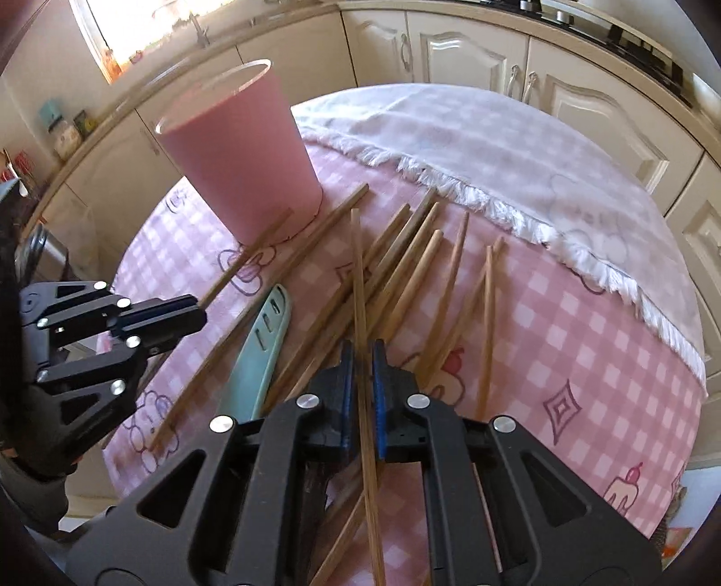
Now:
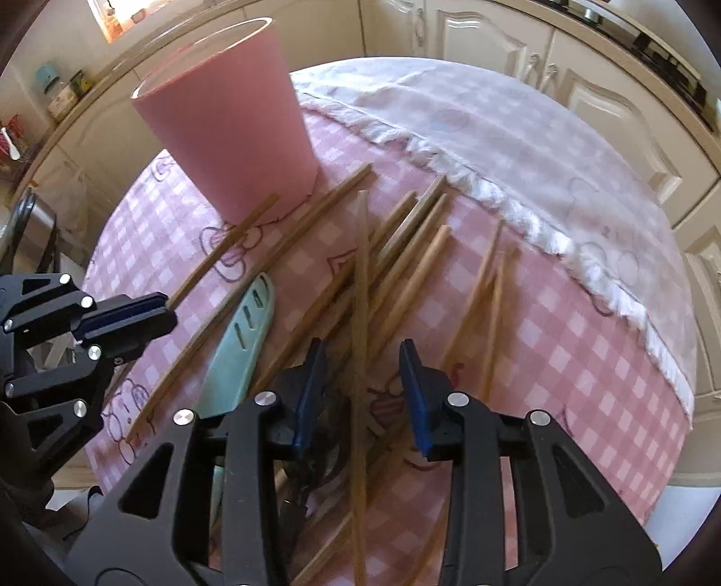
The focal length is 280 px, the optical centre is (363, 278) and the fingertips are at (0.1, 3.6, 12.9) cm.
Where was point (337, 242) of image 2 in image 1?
[344, 253]
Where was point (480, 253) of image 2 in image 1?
[470, 250]
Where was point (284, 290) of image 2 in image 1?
[298, 297]
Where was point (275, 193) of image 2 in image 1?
[285, 215]
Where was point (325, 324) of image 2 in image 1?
[339, 323]
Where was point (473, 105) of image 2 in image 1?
[456, 122]
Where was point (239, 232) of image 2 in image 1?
[253, 249]
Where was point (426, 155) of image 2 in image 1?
[416, 171]
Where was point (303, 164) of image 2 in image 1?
[308, 188]
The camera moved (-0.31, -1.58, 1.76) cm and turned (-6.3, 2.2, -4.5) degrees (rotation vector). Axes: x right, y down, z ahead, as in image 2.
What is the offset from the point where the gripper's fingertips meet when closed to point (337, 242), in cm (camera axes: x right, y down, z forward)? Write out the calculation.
In image 1: (344, 253)
Lens distortion: small
Without the rotation = (344, 253) rotated by (6.3, -2.2, 4.5) degrees = (336, 220)
Shift in y = 220 - 242 = -22 px
Pixels from centre = 220 - 278 = -58 px
Depth = (focal length · move down - pixels from centre · move ahead) / shift = (280 · (-1.58) - (-58) · 1.76) / (-22) = (-442.4 - (-102.08)) / (-22) = -340.32 / (-22) = 15.5 cm
Right of the camera = (x - centre x) · depth / focal length = (337 - 363) · 15.5 / 280 = -1.4 cm
Down from the camera = (y - centre y) · depth / focal length = (242 - 278) · 15.5 / 280 = -2.0 cm
From the fingertips = (right, down, depth) - fingertips = (-1.4, -2.0, 15.5) - (0.1, 3.6, 12.9) = (-1.5, -5.6, 2.6) cm
Would closing now pinch that exact spot? no
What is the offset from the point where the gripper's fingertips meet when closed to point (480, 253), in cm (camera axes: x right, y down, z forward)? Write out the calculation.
In image 1: (470, 250)
Lens distortion: small
Without the rotation = (470, 250) rotated by (6.3, -2.2, 4.5) degrees = (462, 227)
Shift in y = 227 - 253 = -26 px
Pixels from centre = 227 - 278 = -51 px
Depth = (focal length · move down - pixels from centre · move ahead) / shift = (280 · (-1.58) - (-51) · 1.76) / (-26) = (-442.4 - (-89.76)) / (-26) = -352.64 / (-26) = 13.6 cm
Right of the camera ≈ 6.0 cm
Down from the camera ≈ -1.3 cm
From the fingertips = (right, down, depth) - fingertips = (6.0, -1.3, 13.6) - (0.1, 3.6, 12.9) = (5.9, -4.9, 0.7) cm
Would closing now pinch that exact spot? no
